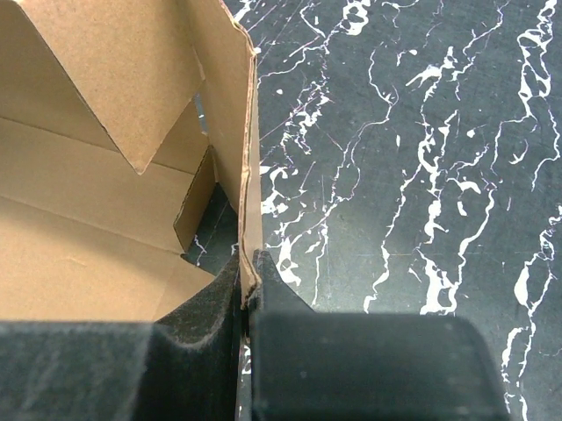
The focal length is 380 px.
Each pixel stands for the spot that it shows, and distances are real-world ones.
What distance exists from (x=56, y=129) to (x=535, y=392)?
369mm

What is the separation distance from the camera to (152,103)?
0.524 feet

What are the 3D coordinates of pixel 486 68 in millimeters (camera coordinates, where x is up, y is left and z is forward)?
(122, -177, 331)

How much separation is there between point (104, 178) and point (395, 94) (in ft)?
0.78

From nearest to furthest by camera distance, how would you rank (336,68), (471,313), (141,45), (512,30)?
(141,45)
(471,313)
(336,68)
(512,30)

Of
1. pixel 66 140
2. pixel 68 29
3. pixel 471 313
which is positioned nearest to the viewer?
pixel 68 29

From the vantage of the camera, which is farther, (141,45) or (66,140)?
(66,140)

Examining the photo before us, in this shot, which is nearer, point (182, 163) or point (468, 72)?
point (182, 163)

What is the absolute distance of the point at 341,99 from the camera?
0.31m

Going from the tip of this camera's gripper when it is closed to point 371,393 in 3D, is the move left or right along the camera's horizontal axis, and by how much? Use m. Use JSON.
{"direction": "right", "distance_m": 0.020}

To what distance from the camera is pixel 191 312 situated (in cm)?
8.3

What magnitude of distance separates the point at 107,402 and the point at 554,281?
1.000 ft

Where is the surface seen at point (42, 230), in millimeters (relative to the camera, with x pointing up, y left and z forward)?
(-14, 166, 258)

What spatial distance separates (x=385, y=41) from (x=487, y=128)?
11.6cm

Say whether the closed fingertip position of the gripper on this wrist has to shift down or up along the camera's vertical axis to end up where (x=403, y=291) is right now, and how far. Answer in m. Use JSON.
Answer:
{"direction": "down", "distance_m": 0.034}

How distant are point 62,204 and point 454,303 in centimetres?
27.7

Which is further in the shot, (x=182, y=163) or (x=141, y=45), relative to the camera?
(x=182, y=163)

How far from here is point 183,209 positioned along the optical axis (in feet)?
0.79

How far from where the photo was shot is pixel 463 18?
1.162 ft

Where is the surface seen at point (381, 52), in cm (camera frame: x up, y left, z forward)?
(13.8, -8.7, 33.4)

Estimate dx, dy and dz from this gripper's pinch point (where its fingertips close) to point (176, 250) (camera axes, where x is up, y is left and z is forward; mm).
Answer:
(-8, 59, 109)

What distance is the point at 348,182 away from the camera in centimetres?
28.2

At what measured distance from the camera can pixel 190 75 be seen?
172 millimetres

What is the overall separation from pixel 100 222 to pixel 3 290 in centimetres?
7.4

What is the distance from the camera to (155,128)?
0.551 feet

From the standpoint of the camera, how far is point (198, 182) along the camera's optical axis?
0.25m

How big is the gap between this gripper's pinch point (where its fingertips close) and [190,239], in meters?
0.12
